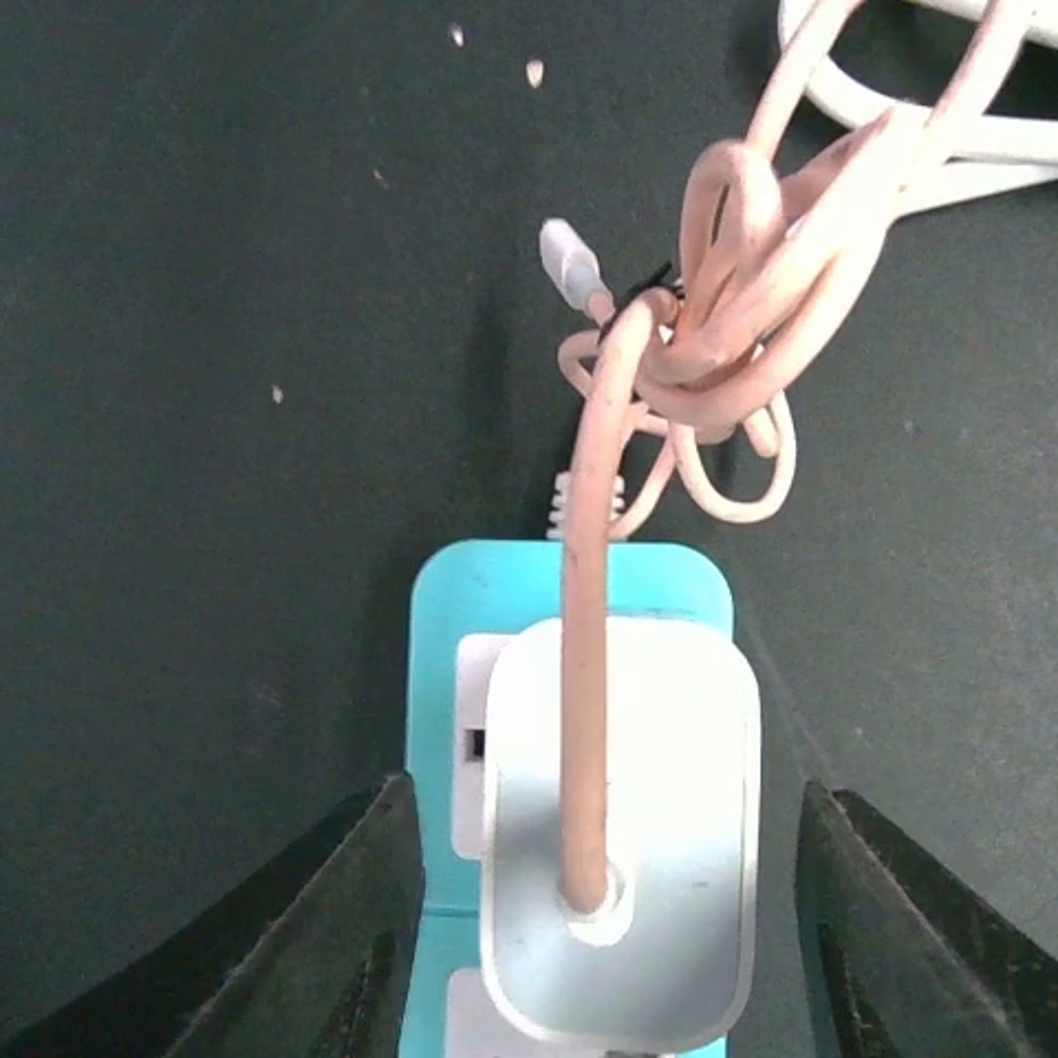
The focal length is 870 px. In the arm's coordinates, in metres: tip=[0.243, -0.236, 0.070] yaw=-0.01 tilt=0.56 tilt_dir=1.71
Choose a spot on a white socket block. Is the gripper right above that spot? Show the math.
White socket block: at (651, 979)
Going straight down, the gripper lands at: (611, 834)
Offset right in the image ≈ 0.005 m
Offset up in the image ≈ -0.012 m
Image right, in the arm's axes = (cos(yaw), sin(yaw)) = (cos(-0.01), sin(-0.01)) = (1.000, -0.010)
Image up, in the arm's axes = (-sin(yaw), cos(yaw)) = (0.010, 1.000)
Move = offset right × image right + offset up × image up = 0.005 × (1.000, -0.010) + (-0.012) × (0.010, 1.000) = (0.005, -0.012) m
Target = tip + move = (0.243, -0.236) + (0.005, -0.012) = (0.248, -0.248) m
Length of the move = √(0.005² + (-0.012)²) = 0.013 m
Lined up (within 0.02 m)? 0.013 < 0.02, so yes
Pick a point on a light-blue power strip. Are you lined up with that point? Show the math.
Light-blue power strip: at (483, 585)
Going straight down, the gripper lands at: (611, 834)
Offset right in the image ≈ -0.022 m
Offset up in the image ≈ 0.029 m
Image right, in the arm's axes = (cos(yaw), sin(yaw)) = (cos(-0.01), sin(-0.01)) = (1.000, -0.010)
Image up, in the arm's axes = (-sin(yaw), cos(yaw)) = (0.010, 1.000)
Move = offset right × image right + offset up × image up = -0.022 × (1.000, -0.010) + 0.029 × (0.010, 1.000) = (-0.022, 0.029) m
Target = tip + move = (0.243, -0.236) + (-0.022, 0.029) = (0.221, -0.207) m
Length of the move = √((-0.022)² + 0.029²) = 0.036 m
Lined up (within 0.02 m)? 0.036 ≥ 0.02, so no
